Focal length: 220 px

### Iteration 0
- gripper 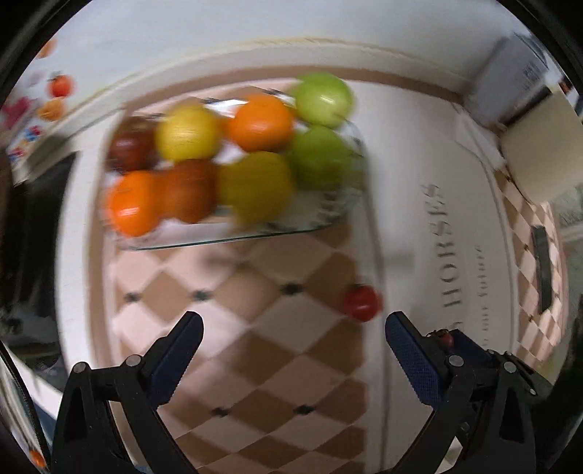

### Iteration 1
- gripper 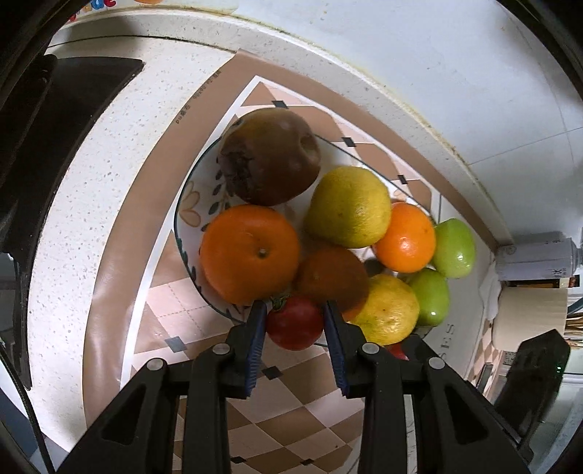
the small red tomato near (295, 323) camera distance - 112 mm
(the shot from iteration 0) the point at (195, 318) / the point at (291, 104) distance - 186 mm
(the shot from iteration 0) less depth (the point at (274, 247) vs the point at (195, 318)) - the point at (195, 318)
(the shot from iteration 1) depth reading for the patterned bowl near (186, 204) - 135 mm
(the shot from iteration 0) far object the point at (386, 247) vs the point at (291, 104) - the point at (386, 247)
